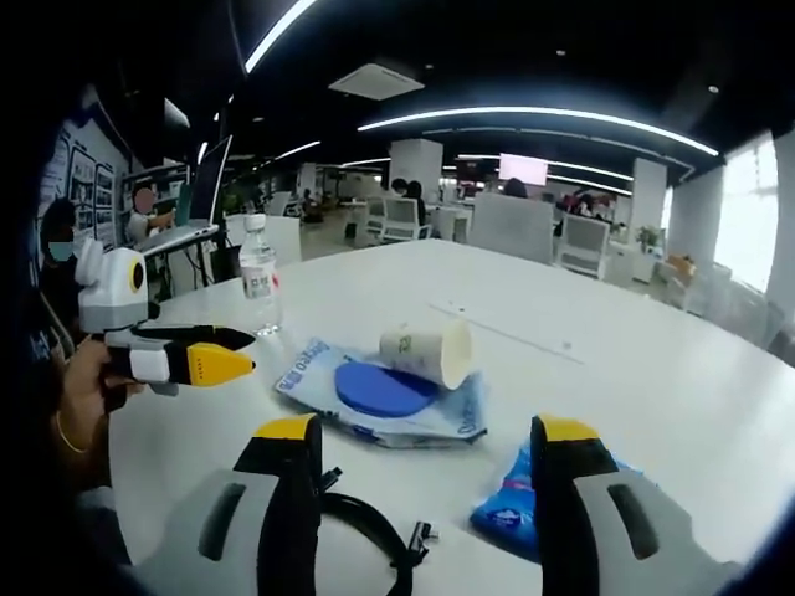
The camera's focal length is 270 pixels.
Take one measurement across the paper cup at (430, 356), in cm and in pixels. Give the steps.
Actual size ~ 9.4 cm
Endpoints: (384, 361), (471, 353)
Apparent size = sqrt((471 - 384)**2 + (361 - 353)**2) = 87 px
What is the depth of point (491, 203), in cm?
133.6
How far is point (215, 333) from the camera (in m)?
0.19
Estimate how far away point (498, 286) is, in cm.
62.7
